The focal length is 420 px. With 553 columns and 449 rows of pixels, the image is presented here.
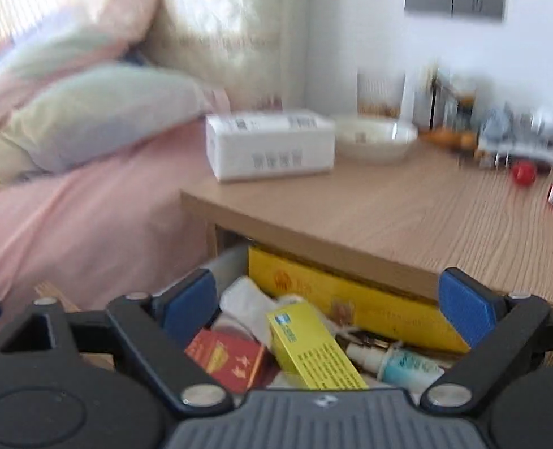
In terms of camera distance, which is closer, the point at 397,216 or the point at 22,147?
the point at 397,216

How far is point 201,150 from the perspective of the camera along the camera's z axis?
610mm

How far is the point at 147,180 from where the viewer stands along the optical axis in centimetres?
52.4

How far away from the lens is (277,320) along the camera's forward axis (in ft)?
1.13

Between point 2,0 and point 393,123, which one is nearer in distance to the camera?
point 393,123

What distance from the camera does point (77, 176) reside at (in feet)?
1.55

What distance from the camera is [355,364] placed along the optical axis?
0.37 meters

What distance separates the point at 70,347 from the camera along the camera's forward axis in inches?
2.91

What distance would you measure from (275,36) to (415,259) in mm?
507

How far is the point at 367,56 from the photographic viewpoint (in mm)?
695

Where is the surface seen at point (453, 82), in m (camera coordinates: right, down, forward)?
(0.271, -0.216, 0.581)

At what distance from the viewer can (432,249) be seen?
1.032 feet

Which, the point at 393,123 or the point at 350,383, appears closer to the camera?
the point at 350,383

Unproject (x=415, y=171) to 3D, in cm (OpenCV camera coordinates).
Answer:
(16.4, -6.1, 47.6)

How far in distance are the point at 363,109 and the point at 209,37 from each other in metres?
0.31

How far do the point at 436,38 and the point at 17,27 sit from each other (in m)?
1.31

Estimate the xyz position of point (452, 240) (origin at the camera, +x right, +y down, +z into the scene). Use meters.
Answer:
(0.144, 0.015, 0.326)

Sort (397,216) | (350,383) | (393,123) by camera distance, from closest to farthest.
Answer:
(350,383) → (397,216) → (393,123)

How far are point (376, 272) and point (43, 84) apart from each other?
53.7cm

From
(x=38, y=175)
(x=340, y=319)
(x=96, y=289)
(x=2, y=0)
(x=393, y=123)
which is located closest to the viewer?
(x=340, y=319)

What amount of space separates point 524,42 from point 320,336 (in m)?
0.55

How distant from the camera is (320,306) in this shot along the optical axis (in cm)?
40.4

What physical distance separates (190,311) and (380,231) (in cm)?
25.3
